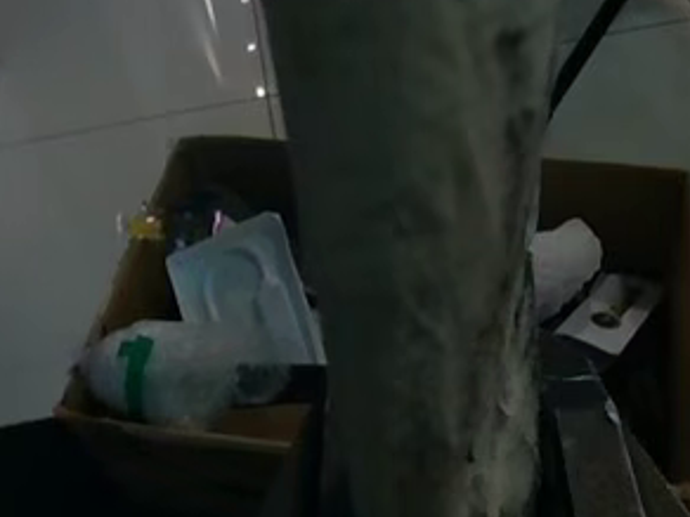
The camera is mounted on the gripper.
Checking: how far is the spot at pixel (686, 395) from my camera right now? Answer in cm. approx. 60.2 centimeters
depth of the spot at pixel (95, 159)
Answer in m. approx. 1.020 meters
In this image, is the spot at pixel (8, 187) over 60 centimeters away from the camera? yes
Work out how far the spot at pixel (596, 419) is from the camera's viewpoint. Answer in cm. approx. 7.6 centimeters
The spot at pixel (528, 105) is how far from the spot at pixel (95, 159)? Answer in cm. approx. 100.3 centimeters
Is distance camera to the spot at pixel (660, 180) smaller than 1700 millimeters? yes
